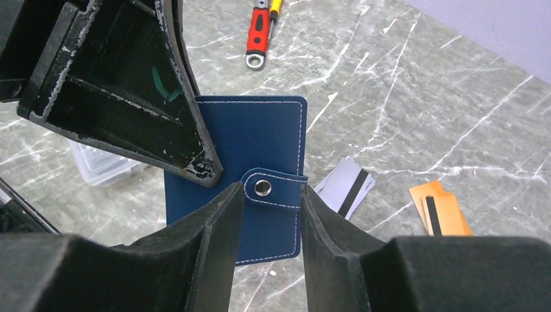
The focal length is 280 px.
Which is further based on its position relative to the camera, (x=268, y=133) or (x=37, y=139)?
(x=37, y=139)

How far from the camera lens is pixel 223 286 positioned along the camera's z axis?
0.317ft

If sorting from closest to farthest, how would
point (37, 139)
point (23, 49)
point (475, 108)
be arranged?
1. point (23, 49)
2. point (37, 139)
3. point (475, 108)

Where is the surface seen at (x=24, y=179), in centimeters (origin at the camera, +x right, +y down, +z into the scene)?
(-37.2, 3.5, 40.5)

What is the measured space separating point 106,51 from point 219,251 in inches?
3.84

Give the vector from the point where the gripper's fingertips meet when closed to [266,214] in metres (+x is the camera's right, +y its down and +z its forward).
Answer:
(-0.003, 0.017, 0.021)

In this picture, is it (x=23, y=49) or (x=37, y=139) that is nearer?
(x=23, y=49)

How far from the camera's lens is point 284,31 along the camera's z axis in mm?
530

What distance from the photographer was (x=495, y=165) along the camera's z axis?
18.15 inches

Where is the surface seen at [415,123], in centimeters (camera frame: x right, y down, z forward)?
(23.0, -5.4, 47.9)

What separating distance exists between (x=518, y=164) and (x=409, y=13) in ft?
1.131

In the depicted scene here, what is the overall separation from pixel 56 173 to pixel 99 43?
0.397m

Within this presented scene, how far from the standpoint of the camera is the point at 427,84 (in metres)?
0.509

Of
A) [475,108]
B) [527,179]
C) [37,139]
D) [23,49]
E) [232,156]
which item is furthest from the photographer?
[475,108]

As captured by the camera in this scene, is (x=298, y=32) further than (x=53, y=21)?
Yes

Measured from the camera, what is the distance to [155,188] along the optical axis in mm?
412

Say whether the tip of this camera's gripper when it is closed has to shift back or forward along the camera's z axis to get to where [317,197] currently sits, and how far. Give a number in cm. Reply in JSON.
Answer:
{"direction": "back", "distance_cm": 2.8}

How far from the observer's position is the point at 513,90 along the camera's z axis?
1.692ft

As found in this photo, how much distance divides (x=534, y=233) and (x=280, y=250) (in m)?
0.463

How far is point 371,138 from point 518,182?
0.812 feet

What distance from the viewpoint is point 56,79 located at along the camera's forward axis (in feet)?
0.352

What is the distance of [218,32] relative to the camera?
519 millimetres

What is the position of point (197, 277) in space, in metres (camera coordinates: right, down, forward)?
(-0.020, 0.030, 0.068)

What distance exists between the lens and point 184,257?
0.061m

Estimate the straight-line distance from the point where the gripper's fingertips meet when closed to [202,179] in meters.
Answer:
0.037

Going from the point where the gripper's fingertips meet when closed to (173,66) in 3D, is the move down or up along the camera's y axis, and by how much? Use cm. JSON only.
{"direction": "up", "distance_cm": 5.8}

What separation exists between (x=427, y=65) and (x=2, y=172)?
71.6 cm
